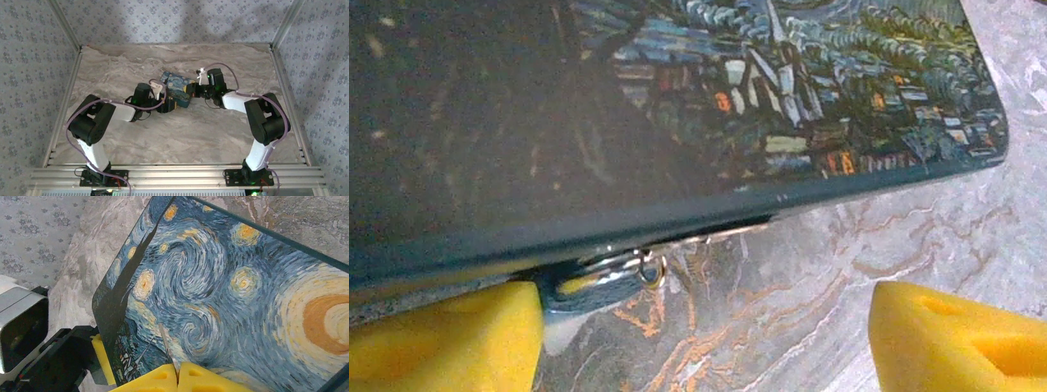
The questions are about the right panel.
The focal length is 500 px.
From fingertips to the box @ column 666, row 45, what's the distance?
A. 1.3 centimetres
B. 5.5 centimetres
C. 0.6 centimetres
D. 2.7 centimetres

B.

